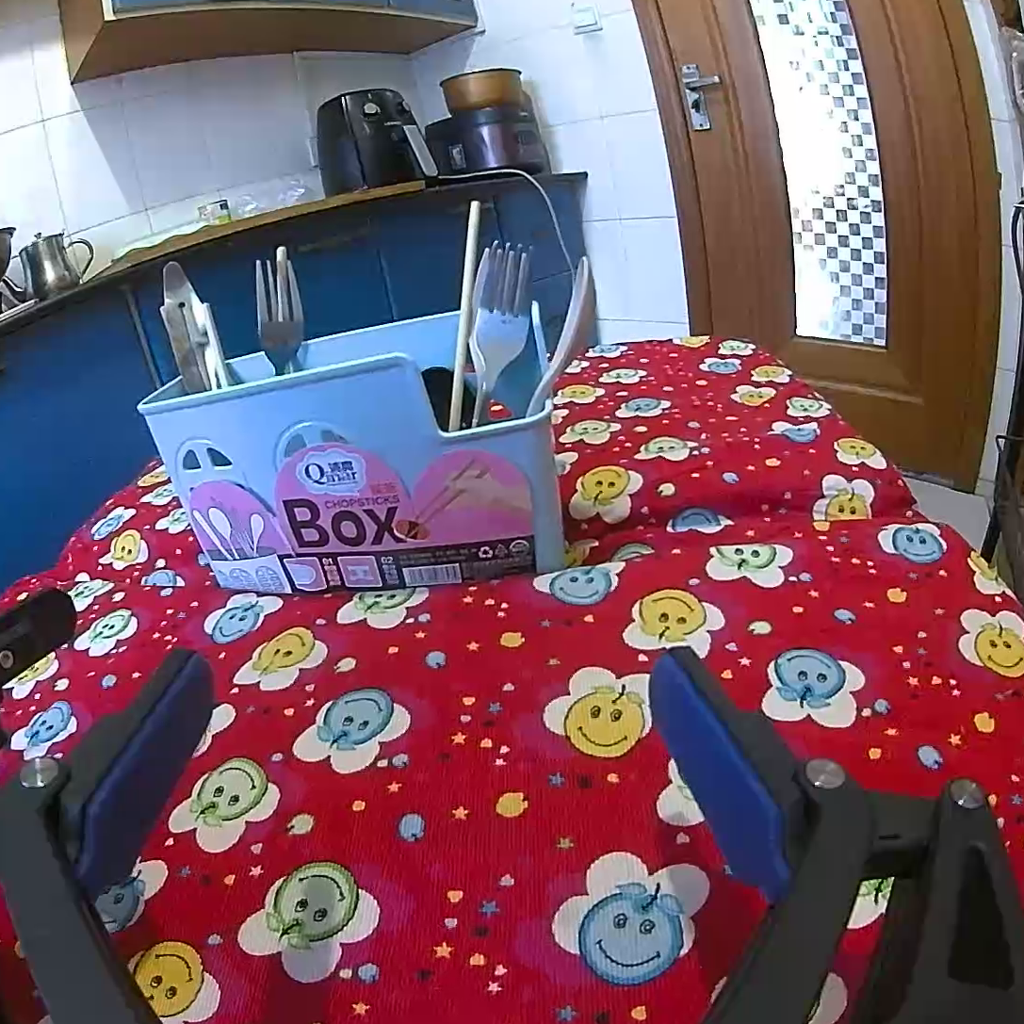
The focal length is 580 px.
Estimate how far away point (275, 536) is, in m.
0.265
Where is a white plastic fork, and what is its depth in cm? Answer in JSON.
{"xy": [502, 287], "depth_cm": 24.8}
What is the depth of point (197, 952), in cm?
11.8
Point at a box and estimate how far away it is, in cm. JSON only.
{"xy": [319, 479], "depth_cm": 24.5}
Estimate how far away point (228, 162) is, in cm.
120.5
